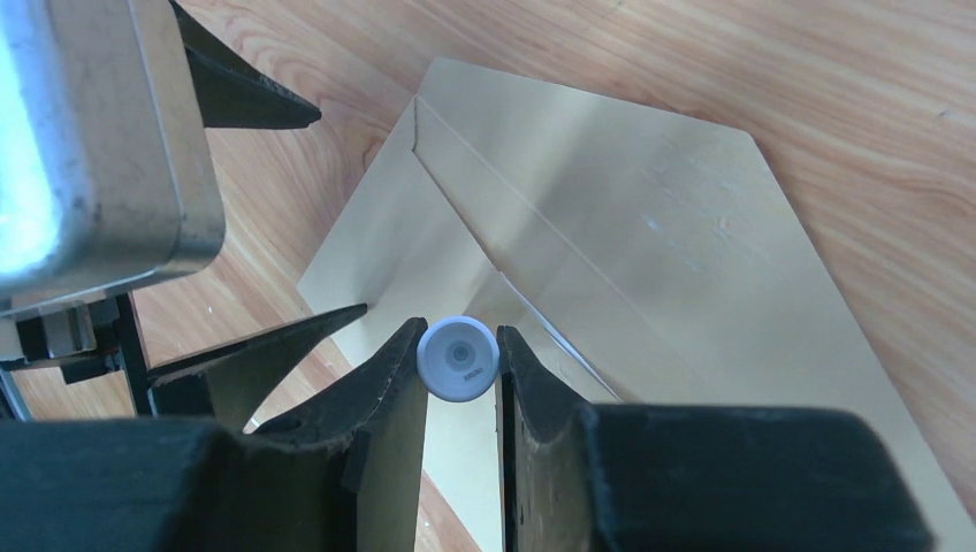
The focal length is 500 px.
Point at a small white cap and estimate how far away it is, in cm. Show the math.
Position in the image: (458, 355)
Edges: (458, 316), (458, 401)
Apparent span = 401 - 316 = 85 px
True span ~ 2.1 cm
Distance from the camera = focal length * true span / apparent span = 500 * 2.1 / 85 = 12.4 cm
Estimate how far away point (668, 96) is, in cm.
15.4
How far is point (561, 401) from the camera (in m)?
0.085
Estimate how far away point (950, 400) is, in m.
0.122
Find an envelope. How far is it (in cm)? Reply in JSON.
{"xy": [567, 213], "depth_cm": 17.1}
